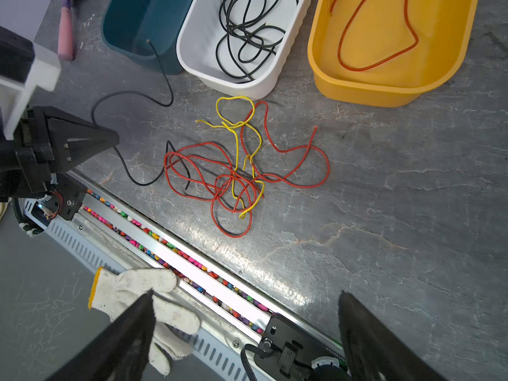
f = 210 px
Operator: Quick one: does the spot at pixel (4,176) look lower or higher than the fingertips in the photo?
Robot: Higher.
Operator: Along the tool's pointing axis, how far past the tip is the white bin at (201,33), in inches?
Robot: 14.2 inches.
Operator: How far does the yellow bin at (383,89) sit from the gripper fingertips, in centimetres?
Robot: 26.1 centimetres.
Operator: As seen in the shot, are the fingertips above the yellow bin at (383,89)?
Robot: No.
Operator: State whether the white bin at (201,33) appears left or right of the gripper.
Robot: Left.
